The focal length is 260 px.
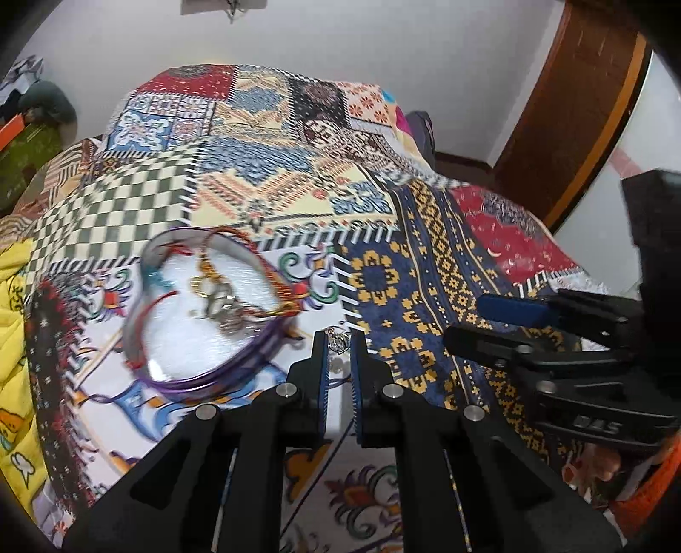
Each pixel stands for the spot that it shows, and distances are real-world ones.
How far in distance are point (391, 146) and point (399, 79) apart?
1065mm

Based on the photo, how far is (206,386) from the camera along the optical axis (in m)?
0.11

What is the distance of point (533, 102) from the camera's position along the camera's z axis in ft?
4.04

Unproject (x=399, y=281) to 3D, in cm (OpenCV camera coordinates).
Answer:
(4.6, 0.6, 20.3)

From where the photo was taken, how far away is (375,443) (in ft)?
0.22

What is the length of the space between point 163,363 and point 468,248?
26.4cm

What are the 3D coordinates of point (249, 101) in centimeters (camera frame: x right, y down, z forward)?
(-20.6, -38.8, 46.4)

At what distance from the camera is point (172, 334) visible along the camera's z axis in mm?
115

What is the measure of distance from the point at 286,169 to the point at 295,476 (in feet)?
0.76

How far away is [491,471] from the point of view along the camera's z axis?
4.2 centimetres

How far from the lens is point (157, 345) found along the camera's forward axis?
10.9 cm

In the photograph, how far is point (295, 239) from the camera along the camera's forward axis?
0.609 ft

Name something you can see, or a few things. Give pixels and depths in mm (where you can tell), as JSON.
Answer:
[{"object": "patchwork bedspread", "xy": [272, 187], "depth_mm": 200}, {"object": "heart-shaped box", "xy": [200, 336], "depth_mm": 118}, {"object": "yellow blanket", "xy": [12, 306]}, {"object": "wooden door", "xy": [587, 102]}]

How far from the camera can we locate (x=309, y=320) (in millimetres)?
169

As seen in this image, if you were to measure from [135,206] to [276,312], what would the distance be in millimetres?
167

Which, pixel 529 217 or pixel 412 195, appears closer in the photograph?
pixel 412 195

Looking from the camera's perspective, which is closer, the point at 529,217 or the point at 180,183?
the point at 180,183

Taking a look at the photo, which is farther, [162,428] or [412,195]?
[412,195]
